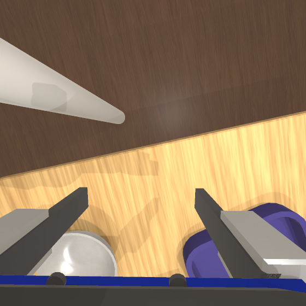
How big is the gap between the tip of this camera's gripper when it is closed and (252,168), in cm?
15.5

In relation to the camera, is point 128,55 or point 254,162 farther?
point 128,55

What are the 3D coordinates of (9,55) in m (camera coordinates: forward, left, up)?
(0.192, 0.190, 0.128)

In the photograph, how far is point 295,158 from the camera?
0.19 m

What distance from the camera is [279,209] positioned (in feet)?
0.59

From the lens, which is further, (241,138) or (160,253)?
(160,253)

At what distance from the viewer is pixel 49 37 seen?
0.89m

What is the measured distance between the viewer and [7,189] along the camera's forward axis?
19.5 centimetres

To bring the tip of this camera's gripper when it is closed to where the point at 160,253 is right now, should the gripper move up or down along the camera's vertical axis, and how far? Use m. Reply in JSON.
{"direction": "down", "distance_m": 0.107}

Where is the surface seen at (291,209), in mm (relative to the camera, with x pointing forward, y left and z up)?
(197, -187, -76)

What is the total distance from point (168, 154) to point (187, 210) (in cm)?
8.2

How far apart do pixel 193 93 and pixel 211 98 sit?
12.4 cm

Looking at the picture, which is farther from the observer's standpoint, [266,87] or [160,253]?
[266,87]

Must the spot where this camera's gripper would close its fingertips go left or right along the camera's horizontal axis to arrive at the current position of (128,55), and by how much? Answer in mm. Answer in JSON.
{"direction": "left", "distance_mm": 146}

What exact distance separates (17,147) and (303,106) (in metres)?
1.93

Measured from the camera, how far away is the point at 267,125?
18.0 cm

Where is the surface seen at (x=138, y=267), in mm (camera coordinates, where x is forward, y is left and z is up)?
(212, 21, -168)

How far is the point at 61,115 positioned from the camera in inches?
37.96

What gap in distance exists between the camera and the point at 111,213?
19.9 cm

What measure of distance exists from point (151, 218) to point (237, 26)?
1206 millimetres

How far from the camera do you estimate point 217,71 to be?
91.8 centimetres

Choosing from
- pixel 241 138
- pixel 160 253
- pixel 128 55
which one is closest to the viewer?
pixel 241 138

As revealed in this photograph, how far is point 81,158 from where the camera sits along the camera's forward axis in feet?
3.31

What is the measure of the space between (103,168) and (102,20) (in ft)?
3.60

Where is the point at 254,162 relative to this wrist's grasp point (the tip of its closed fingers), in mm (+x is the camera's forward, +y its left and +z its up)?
(67, -141, 25)

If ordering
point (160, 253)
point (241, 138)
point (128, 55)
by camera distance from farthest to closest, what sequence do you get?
point (128, 55) → point (160, 253) → point (241, 138)

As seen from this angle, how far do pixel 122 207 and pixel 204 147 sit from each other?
13.5 centimetres
